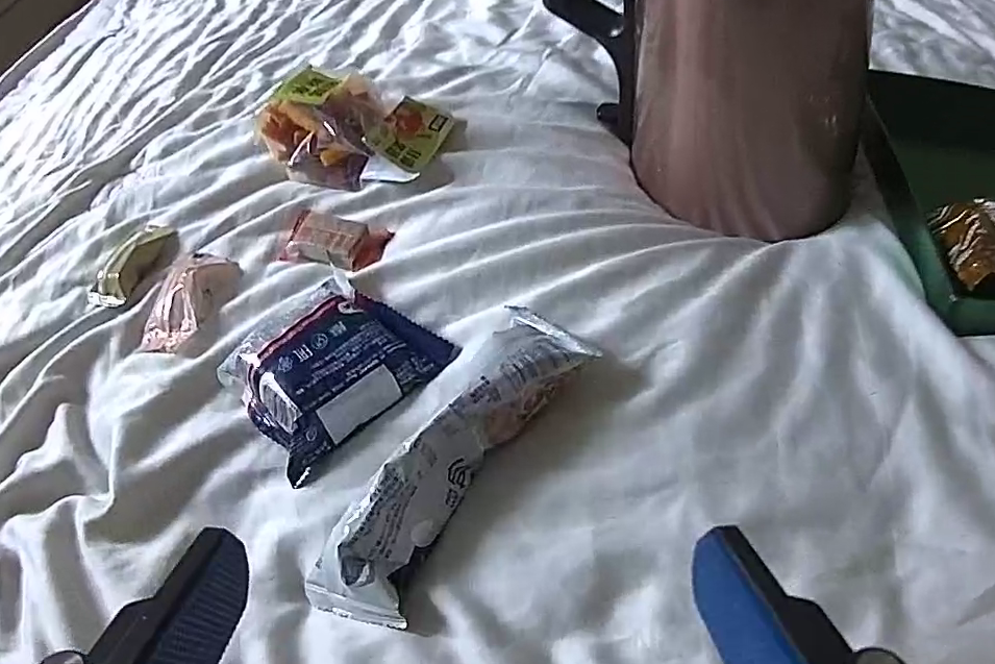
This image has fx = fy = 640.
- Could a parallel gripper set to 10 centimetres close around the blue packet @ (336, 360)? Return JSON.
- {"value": true}
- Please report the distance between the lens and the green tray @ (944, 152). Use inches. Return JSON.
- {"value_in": 13.4}
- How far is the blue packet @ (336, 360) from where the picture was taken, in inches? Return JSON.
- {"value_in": 11.2}
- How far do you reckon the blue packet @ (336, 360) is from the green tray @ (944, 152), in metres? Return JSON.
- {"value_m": 0.422}
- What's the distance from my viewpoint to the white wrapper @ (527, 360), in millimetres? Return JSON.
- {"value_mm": 249}
